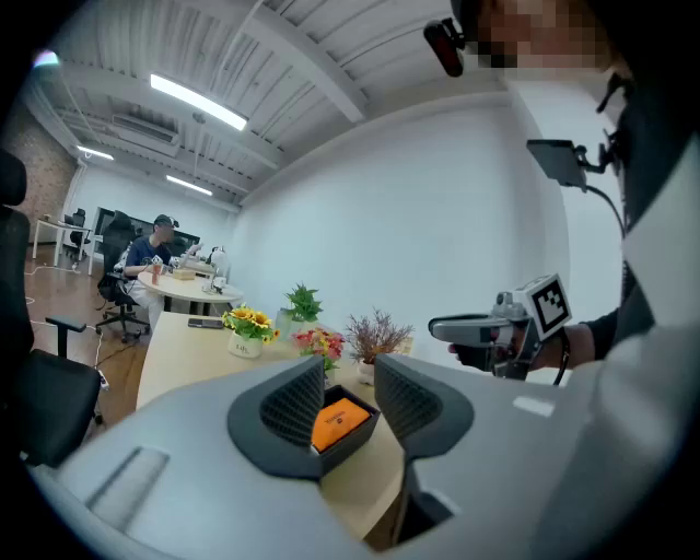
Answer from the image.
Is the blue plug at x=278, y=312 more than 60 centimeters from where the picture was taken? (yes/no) Not in frame.
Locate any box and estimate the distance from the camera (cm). x=341, y=421, 27 centimeters
